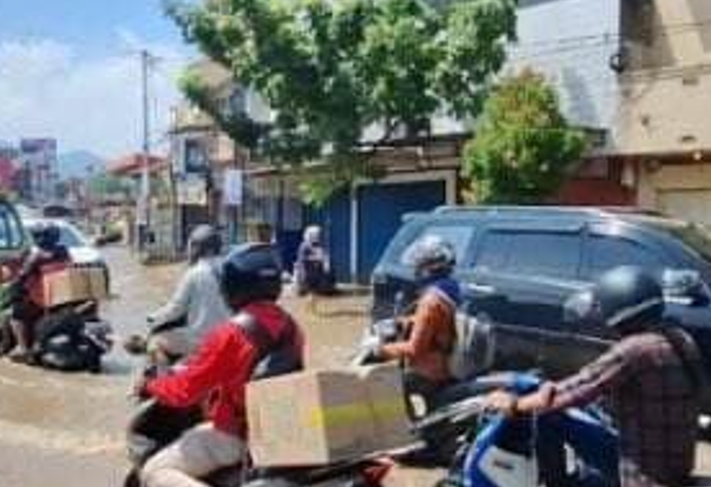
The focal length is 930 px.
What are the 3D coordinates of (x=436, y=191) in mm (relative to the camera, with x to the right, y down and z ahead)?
(1806, -1164, 21222)

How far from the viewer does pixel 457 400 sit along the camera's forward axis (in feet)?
17.4

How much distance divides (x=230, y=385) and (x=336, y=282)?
18.8 metres

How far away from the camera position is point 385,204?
22.4 metres

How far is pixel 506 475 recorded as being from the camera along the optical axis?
4.42m

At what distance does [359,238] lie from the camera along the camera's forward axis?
2306 cm

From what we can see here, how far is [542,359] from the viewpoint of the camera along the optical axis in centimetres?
761

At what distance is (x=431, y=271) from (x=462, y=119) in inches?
476

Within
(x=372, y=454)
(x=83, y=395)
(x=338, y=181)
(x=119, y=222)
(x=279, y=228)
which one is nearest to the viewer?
(x=372, y=454)

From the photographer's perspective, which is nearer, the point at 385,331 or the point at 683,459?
the point at 683,459

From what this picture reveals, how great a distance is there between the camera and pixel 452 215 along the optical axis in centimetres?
869

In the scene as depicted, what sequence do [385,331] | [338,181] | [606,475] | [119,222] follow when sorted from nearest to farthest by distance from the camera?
[606,475], [385,331], [338,181], [119,222]

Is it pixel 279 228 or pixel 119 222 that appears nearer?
pixel 279 228

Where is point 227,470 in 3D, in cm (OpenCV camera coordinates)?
(-57, 100, 410)

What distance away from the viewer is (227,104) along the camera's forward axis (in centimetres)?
2607

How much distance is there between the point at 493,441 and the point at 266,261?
1.41 m

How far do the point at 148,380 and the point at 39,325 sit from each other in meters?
6.41

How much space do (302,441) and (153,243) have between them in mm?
36584

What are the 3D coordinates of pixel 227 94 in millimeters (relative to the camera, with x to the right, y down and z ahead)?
(-4105, -4781, 29699)

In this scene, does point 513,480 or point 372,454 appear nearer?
point 372,454

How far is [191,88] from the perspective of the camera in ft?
62.9

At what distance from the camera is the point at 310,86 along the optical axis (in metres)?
17.5

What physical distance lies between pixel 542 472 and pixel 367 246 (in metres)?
18.6
